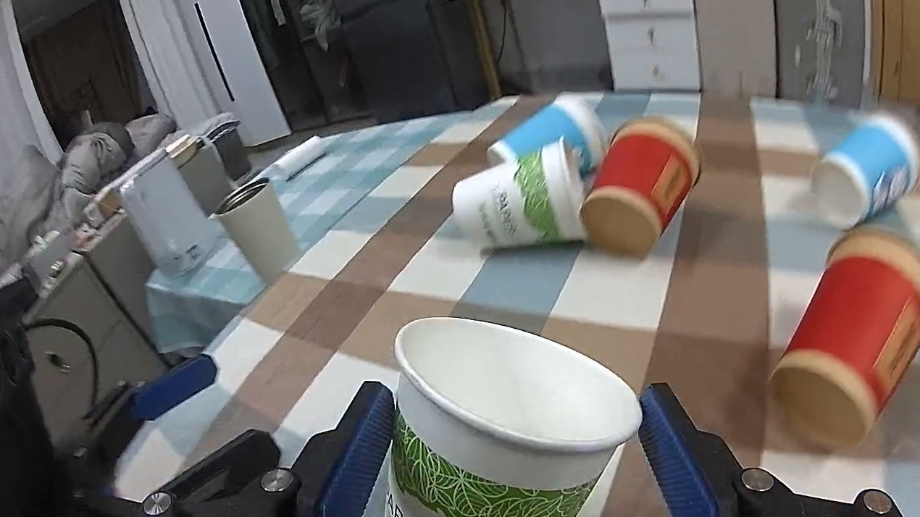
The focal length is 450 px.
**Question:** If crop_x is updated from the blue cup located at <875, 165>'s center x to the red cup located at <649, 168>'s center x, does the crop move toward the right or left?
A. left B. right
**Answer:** A.

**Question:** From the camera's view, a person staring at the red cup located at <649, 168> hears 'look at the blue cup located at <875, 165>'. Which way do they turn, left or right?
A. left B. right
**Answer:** B.

